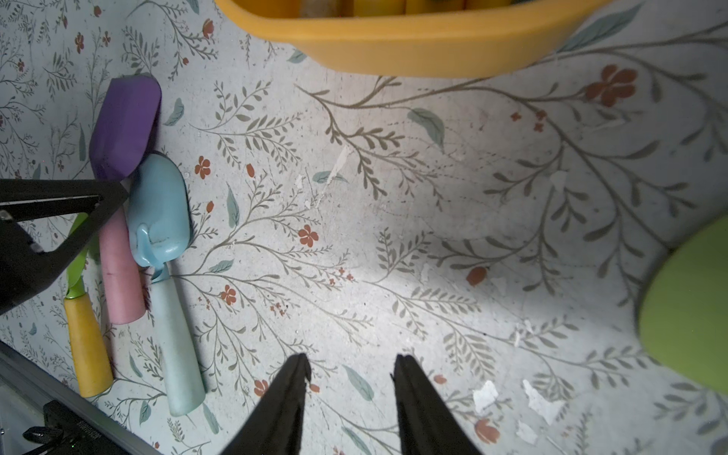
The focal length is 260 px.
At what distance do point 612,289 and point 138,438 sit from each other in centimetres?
43.0

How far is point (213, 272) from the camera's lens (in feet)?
0.687

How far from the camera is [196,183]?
208 mm

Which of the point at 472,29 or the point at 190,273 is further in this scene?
the point at 190,273

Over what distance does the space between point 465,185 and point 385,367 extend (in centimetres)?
11.3

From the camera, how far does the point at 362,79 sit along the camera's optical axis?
149 millimetres

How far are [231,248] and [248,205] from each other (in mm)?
37

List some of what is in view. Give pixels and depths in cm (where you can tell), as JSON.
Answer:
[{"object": "box", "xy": [413, 55]}, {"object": "light-blue shovel", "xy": [161, 213], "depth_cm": 20.6}, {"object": "pink handle", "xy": [118, 275], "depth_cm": 22.1}]

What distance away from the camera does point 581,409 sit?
0.123 meters

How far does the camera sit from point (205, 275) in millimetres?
214

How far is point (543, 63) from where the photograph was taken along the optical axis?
0.117 metres

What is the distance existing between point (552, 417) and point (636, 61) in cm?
15.5

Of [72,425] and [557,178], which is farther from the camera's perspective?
[72,425]

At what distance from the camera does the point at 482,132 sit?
0.128 m

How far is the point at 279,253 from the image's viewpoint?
18.3 cm

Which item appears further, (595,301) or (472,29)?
(595,301)

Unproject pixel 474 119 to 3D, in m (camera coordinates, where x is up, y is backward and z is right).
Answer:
(0.049, -0.129, 0.062)

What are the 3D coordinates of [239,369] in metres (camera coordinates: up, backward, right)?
(-0.112, -0.208, -0.092)
